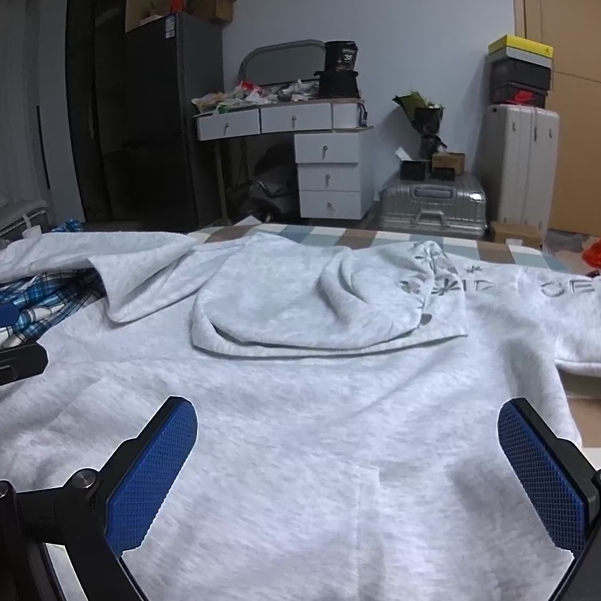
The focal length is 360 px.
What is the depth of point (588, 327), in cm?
31.4
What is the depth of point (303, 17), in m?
1.712
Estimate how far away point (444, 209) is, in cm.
145.2
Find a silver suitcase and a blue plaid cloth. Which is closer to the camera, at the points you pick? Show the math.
Silver suitcase: at (434, 207), depth ≈ 146.1 cm
Blue plaid cloth: at (44, 299), depth ≈ 34.0 cm
Compare the depths: 34.0 < 146.1
Answer: blue plaid cloth
